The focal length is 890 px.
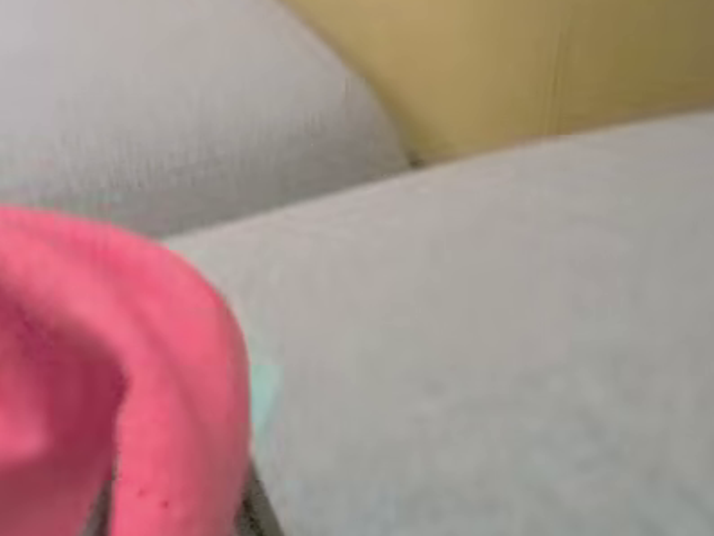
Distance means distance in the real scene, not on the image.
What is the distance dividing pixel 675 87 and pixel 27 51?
13.65 inches

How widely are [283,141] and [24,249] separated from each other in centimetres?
37.3

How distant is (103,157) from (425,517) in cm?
31.1

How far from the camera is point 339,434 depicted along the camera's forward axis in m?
0.207

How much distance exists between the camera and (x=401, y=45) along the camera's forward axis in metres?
0.572

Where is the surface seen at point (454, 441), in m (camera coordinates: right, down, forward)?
(0.021, 0.039, 0.204)

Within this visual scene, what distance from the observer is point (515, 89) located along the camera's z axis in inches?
19.86

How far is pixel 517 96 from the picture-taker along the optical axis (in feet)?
1.655

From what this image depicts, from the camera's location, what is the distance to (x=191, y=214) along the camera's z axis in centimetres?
44.4

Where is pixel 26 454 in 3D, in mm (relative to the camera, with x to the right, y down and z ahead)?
(-44, 24, 111)

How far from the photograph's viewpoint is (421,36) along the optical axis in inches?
21.73

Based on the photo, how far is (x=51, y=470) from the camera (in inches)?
4.41

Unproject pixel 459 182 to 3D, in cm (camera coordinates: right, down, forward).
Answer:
(3.6, -3.0, 35.0)

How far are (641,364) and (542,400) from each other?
2.8cm

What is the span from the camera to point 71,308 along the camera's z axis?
0.320ft

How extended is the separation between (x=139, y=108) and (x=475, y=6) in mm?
182

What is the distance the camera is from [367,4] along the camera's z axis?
1.983ft
